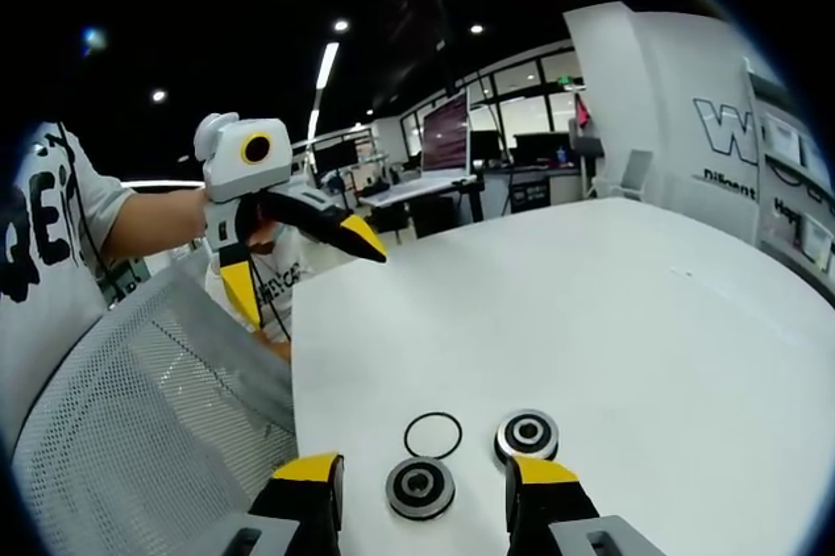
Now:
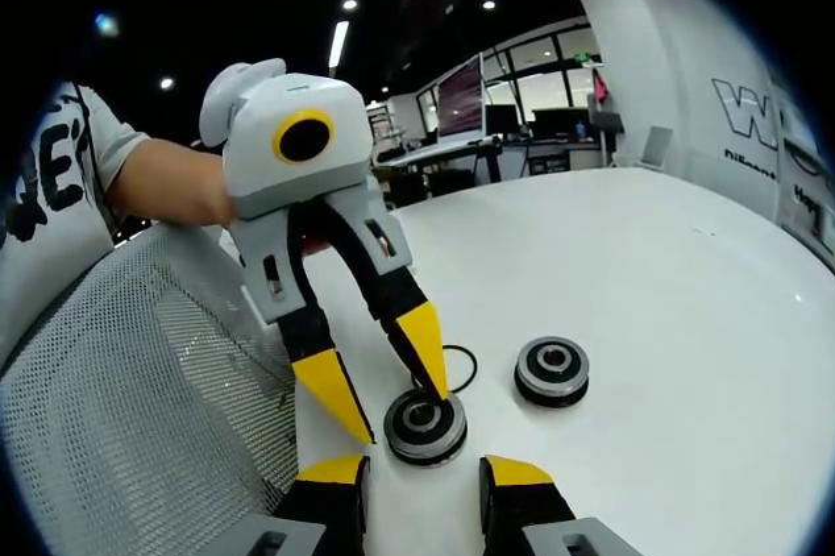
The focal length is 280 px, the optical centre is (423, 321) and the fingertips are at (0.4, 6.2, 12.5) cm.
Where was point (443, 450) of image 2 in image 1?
[436, 510]
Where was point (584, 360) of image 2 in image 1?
[554, 430]
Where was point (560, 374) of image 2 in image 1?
[533, 446]
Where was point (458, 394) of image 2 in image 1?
[445, 460]
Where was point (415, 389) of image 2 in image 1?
[411, 458]
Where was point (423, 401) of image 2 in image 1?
[418, 470]
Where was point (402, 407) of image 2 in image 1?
[401, 474]
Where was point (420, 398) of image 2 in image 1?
[416, 467]
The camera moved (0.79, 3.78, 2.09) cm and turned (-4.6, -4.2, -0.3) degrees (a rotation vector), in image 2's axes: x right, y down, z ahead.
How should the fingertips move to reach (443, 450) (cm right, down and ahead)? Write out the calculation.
Same point in image 1: (436, 510)
Lens distortion: too large to triangulate
Depth by eye ≈ 12.0 cm
Right of the camera ≈ 0.9 cm
Down from the camera ≈ 6.0 cm
Offset = (right, down, depth) − fingertips = (0.9, 6.0, 12.0) − (0.4, 6.2, 12.5) = (0.5, -0.2, -0.5) cm
Would the fingertips close on that exact spot? yes
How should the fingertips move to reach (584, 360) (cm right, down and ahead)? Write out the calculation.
Same point in image 1: (554, 430)
Lens distortion: too large to triangulate
Depth by eye ≈ 13.6 cm
Right of the camera ≈ 8.9 cm
Down from the camera ≈ 2.1 cm
Offset = (right, down, depth) − fingertips = (8.9, 2.1, 13.6) − (0.4, 6.2, 12.5) = (8.5, -4.1, 1.1) cm
Would the fingertips close on that exact spot? no
